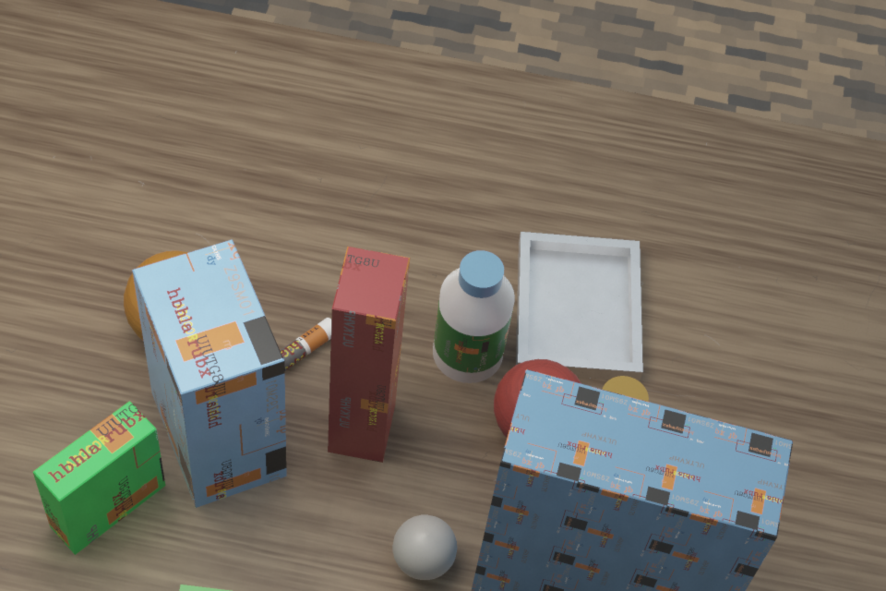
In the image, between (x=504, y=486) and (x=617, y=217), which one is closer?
(x=504, y=486)

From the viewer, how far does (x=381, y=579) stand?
1087 mm

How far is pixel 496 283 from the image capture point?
1.09 metres

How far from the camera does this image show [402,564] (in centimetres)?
106.6

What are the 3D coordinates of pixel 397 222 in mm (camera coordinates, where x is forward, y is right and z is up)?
(1245, -35, 56)

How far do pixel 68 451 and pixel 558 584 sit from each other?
1.059 ft

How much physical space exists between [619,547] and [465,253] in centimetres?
33.2

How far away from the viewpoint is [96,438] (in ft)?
3.40

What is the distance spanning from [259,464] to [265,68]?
1.227 feet

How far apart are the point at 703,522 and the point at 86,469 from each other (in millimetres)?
387

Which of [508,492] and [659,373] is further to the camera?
[659,373]

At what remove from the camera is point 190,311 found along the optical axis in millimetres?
1002

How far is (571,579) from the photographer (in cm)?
102.6

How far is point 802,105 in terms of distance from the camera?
2.35 meters

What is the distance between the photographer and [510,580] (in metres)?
1.05

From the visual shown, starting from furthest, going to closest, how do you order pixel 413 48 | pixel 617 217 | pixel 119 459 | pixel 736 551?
pixel 413 48, pixel 617 217, pixel 119 459, pixel 736 551

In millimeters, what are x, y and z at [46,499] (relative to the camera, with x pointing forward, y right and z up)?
(1039, -253, -130)
